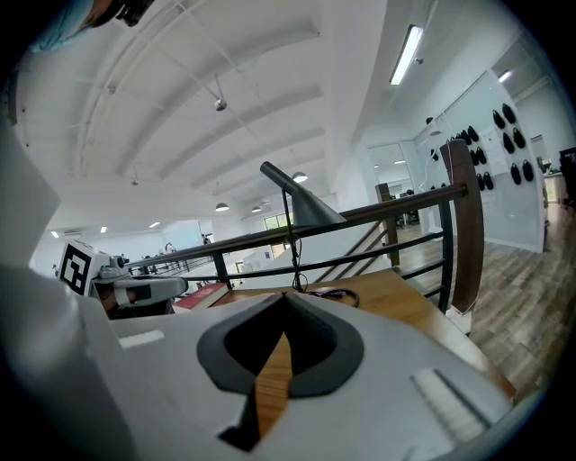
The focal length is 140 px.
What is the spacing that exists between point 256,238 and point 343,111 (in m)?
2.490

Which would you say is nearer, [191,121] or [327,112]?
[191,121]

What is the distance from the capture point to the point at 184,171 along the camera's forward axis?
149.11 inches

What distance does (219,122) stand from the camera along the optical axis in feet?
8.297

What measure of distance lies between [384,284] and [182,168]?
17.541ft

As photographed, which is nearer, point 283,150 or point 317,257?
point 317,257

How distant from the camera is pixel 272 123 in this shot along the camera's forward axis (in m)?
3.095

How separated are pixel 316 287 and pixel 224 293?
1.631 feet

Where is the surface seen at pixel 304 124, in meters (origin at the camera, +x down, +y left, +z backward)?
(-2.926, -0.554, -3.384)

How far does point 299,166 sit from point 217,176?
11.148 ft

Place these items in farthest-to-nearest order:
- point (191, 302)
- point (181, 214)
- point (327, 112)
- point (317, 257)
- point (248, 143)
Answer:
point (181, 214) → point (248, 143) → point (327, 112) → point (317, 257) → point (191, 302)

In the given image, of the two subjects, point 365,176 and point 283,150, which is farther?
point 283,150

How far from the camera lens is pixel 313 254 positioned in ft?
6.894

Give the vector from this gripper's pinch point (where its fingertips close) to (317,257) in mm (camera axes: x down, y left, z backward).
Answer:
(459, -508, -1974)

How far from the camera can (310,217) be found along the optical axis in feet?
1.142

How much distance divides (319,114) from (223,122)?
248.8 cm

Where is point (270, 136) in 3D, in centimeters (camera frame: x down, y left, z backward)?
(-265.3, 44.8, -359.9)

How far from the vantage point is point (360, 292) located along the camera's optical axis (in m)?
0.430

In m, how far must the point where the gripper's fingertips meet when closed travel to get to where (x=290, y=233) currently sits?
0.333

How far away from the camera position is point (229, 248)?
2.463 ft

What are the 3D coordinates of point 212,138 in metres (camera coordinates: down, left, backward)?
(-2.303, 1.914, -2.960)

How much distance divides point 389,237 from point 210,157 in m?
4.926

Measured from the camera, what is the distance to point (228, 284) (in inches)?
32.56

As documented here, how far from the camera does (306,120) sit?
3206 millimetres

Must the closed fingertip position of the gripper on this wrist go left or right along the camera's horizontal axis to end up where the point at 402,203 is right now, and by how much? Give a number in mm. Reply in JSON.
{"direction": "right", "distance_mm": 570}

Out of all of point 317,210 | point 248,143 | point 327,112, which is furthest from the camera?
point 248,143

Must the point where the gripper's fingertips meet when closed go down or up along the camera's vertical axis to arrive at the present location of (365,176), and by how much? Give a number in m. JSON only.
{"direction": "up", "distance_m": 1.161}
